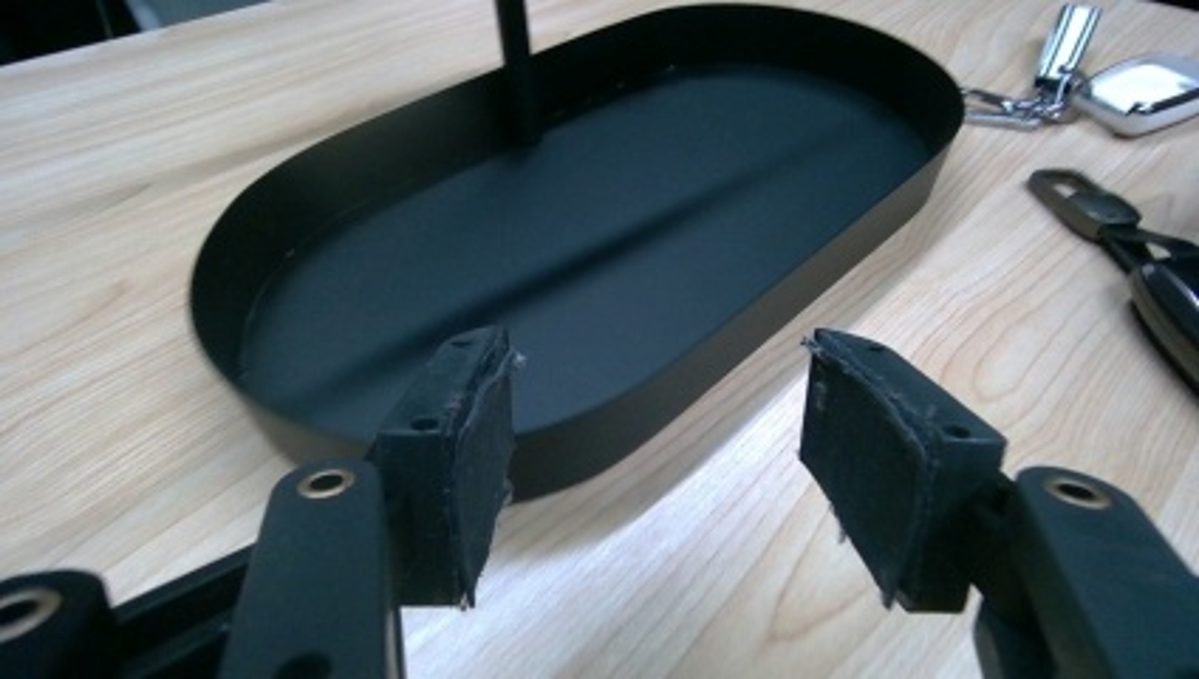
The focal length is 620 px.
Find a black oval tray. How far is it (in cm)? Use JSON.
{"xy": [595, 213], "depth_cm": 23.1}
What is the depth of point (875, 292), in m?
0.204
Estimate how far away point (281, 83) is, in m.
0.313
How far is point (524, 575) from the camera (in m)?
0.142
